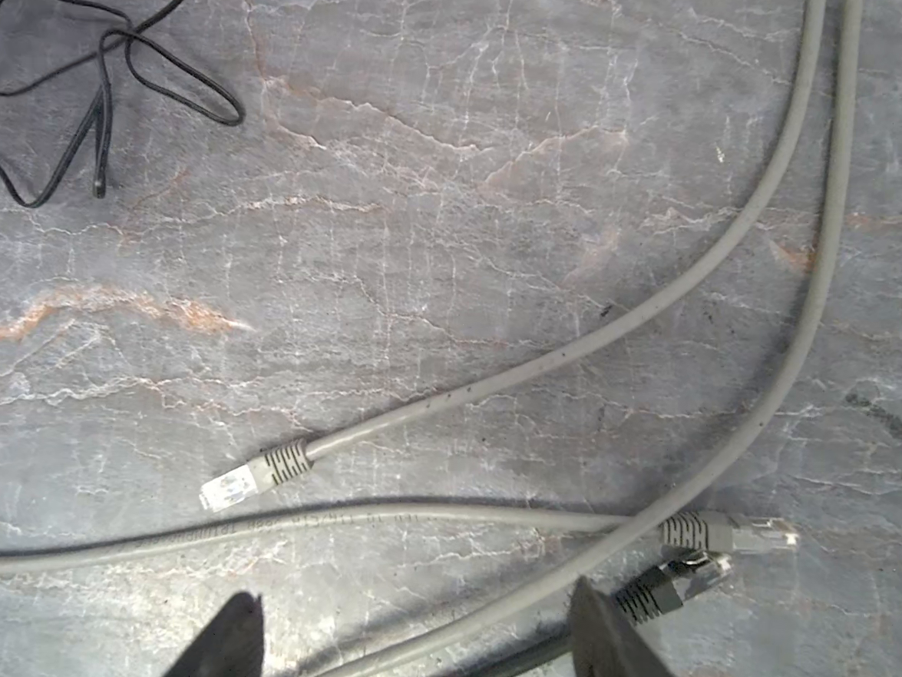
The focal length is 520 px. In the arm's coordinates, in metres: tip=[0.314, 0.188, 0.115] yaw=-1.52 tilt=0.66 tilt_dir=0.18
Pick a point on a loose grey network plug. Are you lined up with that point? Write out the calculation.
Loose grey network plug: pixel (256, 476)
Spot straight below the gripper: (438, 523)
Offset right in the picture ~ -0.068 m
Offset up in the picture ~ 0.015 m
Picture right, in the arm's axes = (cos(yaw), sin(yaw)) = (cos(-1.52), sin(-1.52)) = (0.051, -0.999)
Picture up, in the arm's axes = (-sin(yaw), cos(yaw)) = (0.999, 0.051)
Move = offset right * picture right + offset up * picture up = -0.068 * (0.051, -0.999) + 0.015 * (0.999, 0.051) = (0.012, 0.069) m
Goal = tip + move = (0.314, 0.188) + (0.012, 0.069) = (0.326, 0.257) m
Length of the move = sqrt(0.012**2 + 0.069**2) = 0.070 m
Lined up (within 0.02 m)? 0.070 >= 0.02, so no
